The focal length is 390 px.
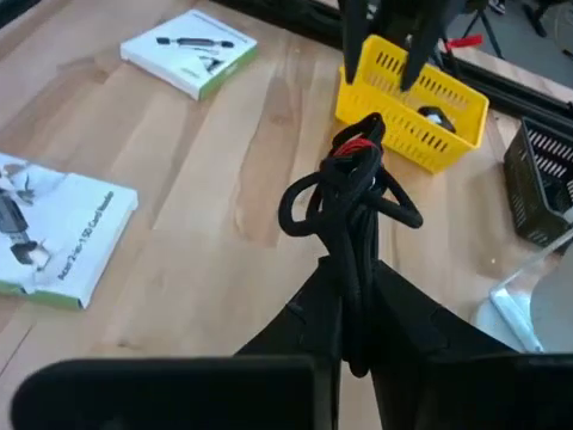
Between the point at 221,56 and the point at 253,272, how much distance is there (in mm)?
233

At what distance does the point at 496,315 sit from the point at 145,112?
330mm

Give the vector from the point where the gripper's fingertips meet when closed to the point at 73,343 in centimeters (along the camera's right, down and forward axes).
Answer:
(-13.5, 5.1, 11.1)

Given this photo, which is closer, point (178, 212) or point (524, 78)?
point (178, 212)

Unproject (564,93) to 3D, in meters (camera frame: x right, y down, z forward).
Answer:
(0.475, -0.208, 0.618)

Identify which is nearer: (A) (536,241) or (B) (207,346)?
(B) (207,346)

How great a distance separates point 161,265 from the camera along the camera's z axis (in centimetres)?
25.9

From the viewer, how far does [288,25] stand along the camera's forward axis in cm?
48.5

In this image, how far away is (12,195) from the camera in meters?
0.244

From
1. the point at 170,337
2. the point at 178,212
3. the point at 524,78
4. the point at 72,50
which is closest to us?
the point at 170,337

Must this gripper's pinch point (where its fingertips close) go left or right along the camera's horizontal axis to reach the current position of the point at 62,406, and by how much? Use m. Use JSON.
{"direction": "left", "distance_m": 0.042}

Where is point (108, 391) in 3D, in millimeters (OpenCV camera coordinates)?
(-16, 16, 38)

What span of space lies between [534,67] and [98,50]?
11.342 ft

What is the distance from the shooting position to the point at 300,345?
61 mm

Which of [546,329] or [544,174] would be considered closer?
[546,329]

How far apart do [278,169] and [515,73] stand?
0.512 meters

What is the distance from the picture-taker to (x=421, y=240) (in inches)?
13.14

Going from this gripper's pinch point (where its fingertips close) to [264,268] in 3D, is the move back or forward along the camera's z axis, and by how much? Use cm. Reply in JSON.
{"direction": "forward", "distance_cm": 16.9}

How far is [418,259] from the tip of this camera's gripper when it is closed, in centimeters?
23.0

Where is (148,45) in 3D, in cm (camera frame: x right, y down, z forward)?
(-12.8, -15.8, 37.4)

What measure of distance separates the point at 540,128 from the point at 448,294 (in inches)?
10.46

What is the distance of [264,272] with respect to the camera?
0.275 metres

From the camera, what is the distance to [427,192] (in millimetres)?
374

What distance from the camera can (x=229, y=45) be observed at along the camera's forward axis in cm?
40.5

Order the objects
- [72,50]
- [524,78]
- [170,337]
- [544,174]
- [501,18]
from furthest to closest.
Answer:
[501,18]
[524,78]
[544,174]
[72,50]
[170,337]

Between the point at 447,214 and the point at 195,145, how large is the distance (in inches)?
9.44

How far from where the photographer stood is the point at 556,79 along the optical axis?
2.863 m
